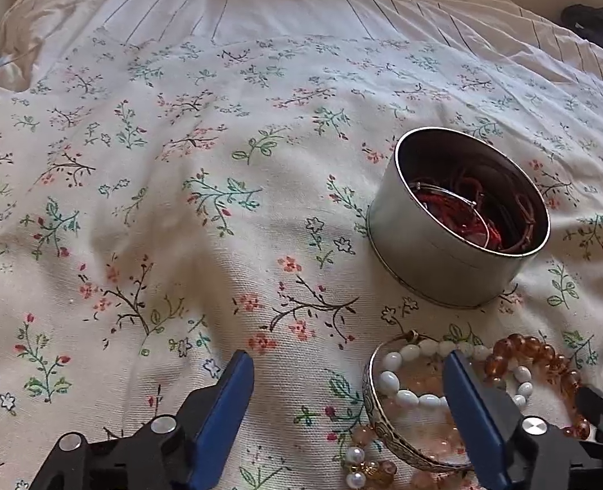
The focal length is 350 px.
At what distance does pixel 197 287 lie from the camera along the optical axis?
0.157m

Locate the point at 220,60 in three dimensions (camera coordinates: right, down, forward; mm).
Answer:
(-100, -216, 359)

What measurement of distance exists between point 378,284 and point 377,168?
0.093 meters

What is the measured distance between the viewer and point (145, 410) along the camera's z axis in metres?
0.126

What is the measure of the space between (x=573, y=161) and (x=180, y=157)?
309 millimetres

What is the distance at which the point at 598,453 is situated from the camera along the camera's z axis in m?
0.051

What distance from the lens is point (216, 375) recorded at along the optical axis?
0.134 metres

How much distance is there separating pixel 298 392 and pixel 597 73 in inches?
34.21

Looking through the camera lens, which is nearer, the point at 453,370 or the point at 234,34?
the point at 453,370

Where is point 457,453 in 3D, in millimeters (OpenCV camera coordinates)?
(63, 88, 116)

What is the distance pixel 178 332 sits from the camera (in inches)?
5.83

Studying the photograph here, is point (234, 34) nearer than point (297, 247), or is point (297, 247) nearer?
point (297, 247)

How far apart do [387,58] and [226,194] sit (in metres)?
0.330

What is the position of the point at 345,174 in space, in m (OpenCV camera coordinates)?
(0.028, -0.046, 0.222)

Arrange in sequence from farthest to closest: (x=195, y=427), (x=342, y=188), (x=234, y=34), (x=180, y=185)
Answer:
(x=234, y=34)
(x=342, y=188)
(x=180, y=185)
(x=195, y=427)

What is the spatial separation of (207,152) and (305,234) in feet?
0.292

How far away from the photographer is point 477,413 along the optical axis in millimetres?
76

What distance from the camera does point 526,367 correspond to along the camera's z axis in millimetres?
141

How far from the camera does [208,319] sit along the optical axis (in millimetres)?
149

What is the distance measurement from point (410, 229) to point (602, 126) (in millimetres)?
389

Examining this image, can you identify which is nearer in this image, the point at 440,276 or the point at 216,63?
the point at 440,276

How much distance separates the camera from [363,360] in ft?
0.467

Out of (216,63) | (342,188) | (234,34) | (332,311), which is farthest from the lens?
(234,34)
